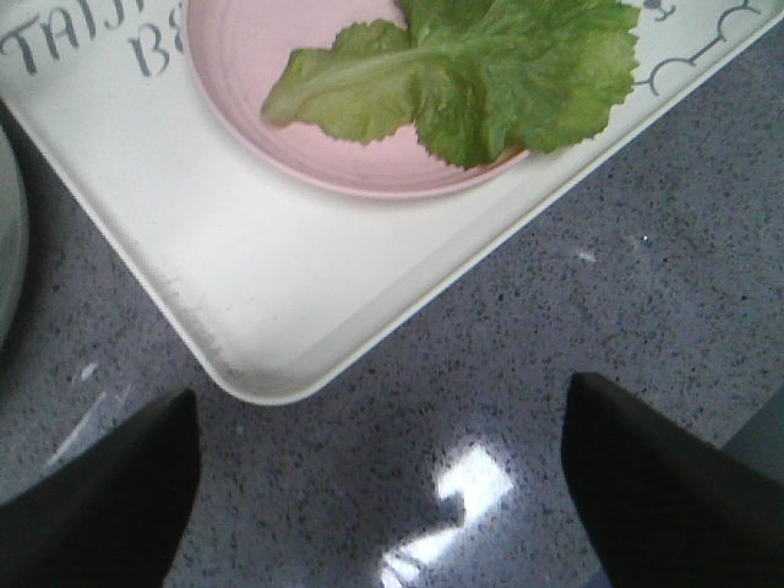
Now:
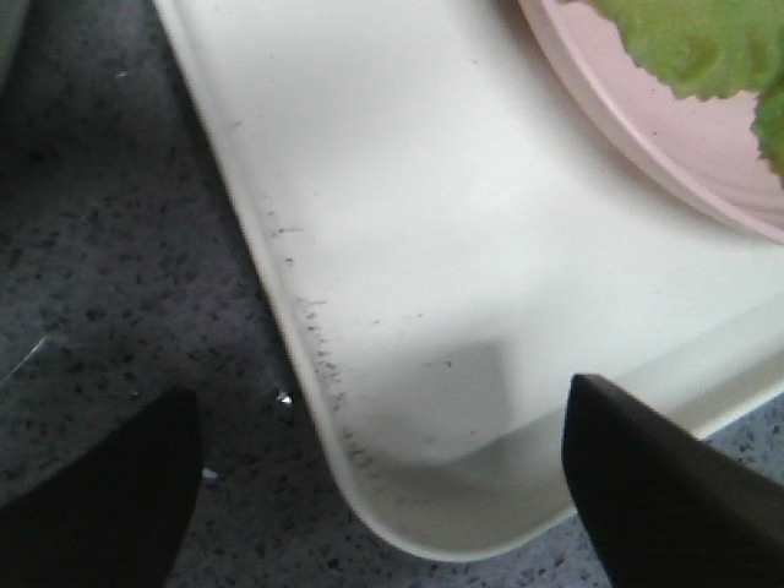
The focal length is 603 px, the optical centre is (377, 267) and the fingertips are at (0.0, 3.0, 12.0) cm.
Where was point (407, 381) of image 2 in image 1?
[253, 331]
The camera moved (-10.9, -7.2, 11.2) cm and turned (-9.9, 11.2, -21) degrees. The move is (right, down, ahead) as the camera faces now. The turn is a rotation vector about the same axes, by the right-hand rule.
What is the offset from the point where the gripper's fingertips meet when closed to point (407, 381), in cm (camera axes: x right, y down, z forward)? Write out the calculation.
In image 1: (253, 331)
Lens distortion: small
With the camera's turn undone = (253, 331) rotated by (9.9, -11.2, 21) degrees = (129, 155)
Shift in x = 129 - 407 = -278 px
Pixels from centre = 129 - 377 = -248 px
Depth = (focal length · move right - pixels from centre · move ahead) / shift = (603 · (-10.9) - (-248) · 11.2) / (-278) = (-6572.7 - (-2777.6)) / (-278) = -3795.1 / (-278) = 13.7 cm
Right of the camera = (x - centre x) · depth / focal length = (407 - 377) · 13.7 / 603 = 0.7 cm
Down from the camera = (y - centre y) · depth / focal length = (381 - 267) · 13.7 / 603 = 2.6 cm
From the fingertips = (right, down, depth) - fingertips = (0.7, 2.6, 13.7) - (0.0, 3.0, 12.0) = (0.7, -0.4, 1.7) cm
Between the fingers? no
